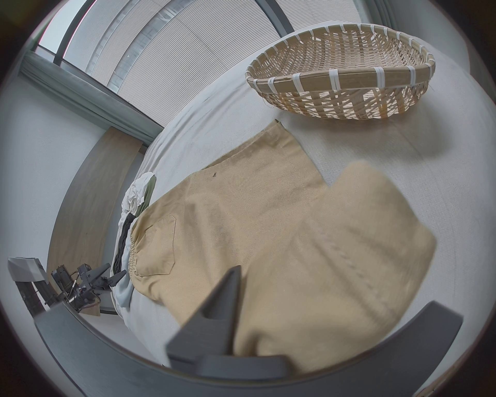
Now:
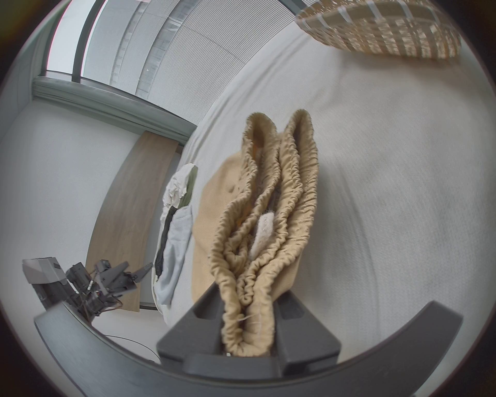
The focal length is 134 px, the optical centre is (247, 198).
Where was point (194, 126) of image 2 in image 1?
[161, 129]
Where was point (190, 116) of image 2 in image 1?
[159, 116]
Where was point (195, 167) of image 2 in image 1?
[154, 176]
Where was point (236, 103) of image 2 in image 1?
[197, 123]
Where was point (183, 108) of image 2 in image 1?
[153, 109]
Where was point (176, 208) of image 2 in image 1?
[133, 216]
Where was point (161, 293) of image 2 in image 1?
[120, 296]
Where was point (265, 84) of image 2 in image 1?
[222, 113]
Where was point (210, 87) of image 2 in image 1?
[182, 92]
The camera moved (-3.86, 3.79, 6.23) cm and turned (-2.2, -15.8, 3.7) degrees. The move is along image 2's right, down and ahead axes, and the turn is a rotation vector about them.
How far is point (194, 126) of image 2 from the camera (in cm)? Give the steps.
In image 1: (161, 129)
Lens distortion: too large to triangulate
Depth ≈ 117.7 cm
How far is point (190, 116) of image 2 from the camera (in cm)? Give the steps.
In image 1: (159, 116)
Lens distortion: too large to triangulate
Depth ≈ 113.7 cm
